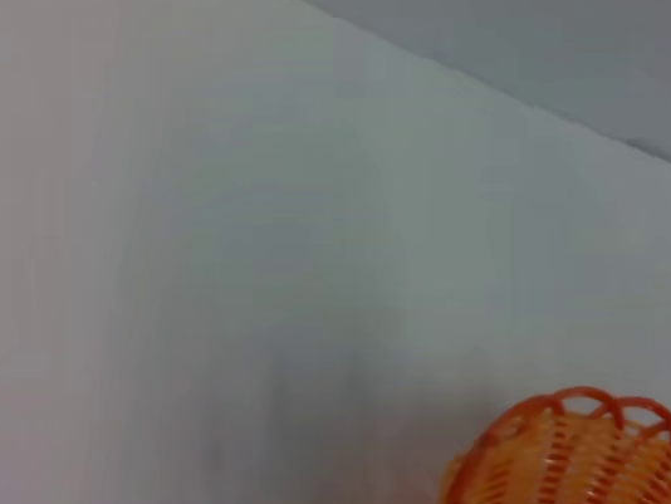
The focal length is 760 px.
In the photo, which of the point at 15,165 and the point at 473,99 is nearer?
the point at 15,165

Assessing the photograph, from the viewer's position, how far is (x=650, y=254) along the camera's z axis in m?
0.471

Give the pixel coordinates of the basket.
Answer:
(584,471)

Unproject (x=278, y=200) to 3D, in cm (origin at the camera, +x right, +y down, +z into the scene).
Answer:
(-2.3, -2.1, 31.2)

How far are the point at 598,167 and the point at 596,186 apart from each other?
0.021 m

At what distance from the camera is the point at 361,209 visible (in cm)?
33.8

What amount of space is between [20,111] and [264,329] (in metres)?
0.112

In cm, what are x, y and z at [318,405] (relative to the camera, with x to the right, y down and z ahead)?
(-0.6, 5.4, 27.2)

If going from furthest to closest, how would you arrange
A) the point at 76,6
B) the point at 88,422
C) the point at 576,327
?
the point at 576,327 > the point at 76,6 > the point at 88,422

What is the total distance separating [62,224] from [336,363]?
0.358 feet

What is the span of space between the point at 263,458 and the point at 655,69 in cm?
34.6

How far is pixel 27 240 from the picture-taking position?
0.782 ft

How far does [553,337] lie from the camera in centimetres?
37.2

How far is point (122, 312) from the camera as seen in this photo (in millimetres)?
246

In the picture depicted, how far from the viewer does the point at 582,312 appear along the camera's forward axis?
15.61 inches

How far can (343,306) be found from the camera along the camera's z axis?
30.3 centimetres

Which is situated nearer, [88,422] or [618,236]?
[88,422]

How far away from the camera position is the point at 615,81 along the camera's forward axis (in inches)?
18.31
